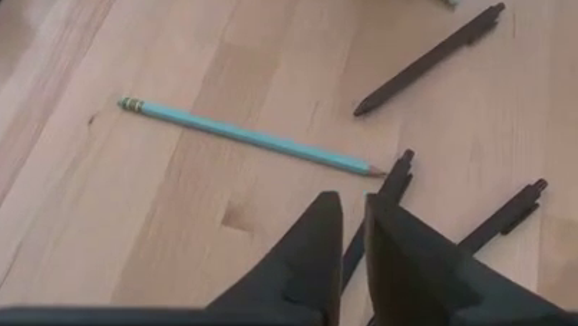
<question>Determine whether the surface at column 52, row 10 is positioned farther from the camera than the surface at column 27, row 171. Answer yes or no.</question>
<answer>yes</answer>
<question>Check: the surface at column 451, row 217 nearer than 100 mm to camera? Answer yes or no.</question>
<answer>no</answer>
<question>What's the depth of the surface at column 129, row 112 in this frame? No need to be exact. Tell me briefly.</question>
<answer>321 mm, roughly.</answer>
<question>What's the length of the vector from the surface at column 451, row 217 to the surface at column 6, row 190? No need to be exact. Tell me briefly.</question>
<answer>Approximately 280 mm.</answer>
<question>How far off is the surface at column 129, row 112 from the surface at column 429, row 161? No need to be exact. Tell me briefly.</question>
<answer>204 mm</answer>
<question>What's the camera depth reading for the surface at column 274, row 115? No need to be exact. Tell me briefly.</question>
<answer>Around 315 mm.</answer>
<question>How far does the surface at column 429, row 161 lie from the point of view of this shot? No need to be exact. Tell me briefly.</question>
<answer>Around 297 mm.</answer>
